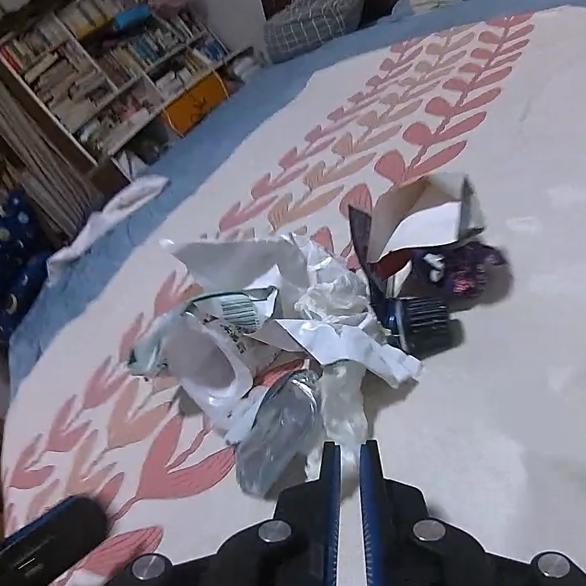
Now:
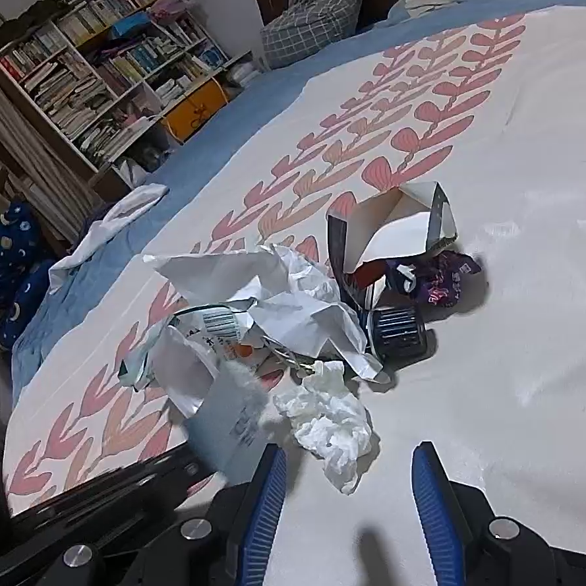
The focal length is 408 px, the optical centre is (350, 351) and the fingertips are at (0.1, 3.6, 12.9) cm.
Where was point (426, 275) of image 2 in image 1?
[452, 266]
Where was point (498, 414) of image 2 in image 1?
[528, 405]
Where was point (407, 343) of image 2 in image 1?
[436, 332]
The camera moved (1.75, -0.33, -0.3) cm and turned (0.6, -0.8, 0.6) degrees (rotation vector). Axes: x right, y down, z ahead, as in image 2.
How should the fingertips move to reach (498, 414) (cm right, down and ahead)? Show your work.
Match in image 1: (528, 405)
Lens distortion: too large to triangulate
Depth ≈ 17.9 cm
Right of the camera ≈ 6.9 cm
Down from the camera ≈ 2.9 cm
From the fingertips = (right, down, depth) - fingertips = (6.9, 2.9, 17.9) - (0.1, 3.6, 12.9) = (6.8, -0.7, 5.0) cm
Is that point where the fingertips would close? no
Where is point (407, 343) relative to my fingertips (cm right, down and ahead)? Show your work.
Match in image 1: (436, 332)
Lens distortion: small
With the camera's turn undone = (436, 332) rotated by (-0.6, 0.8, -0.6) degrees = (442, 335)
Disparity in x = 442 - 407 = 35 px
Pixels from centre = 442 - 350 = 92 px
Depth = (focal length · move right - pixels from centre · move ahead) / disparity = (408 · 1.75 - 92 · (-0.3)) / 35 = (714 - (-27.6)) / 35 = 741.6 / 35 = 21.2 cm
Right of the camera = (x - centre x) · depth / focal length = (407 - 350) · 21.2 / 408 = 3.0 cm
Down from the camera = (y - centre y) · depth / focal length = (343 - 351) · 21.2 / 408 = -0.4 cm
From the fingertips = (right, down, depth) - fingertips = (3.0, -0.4, 21.2) - (0.1, 3.6, 12.9) = (2.9, -4.0, 8.3) cm
Is that point where the fingertips would close? no
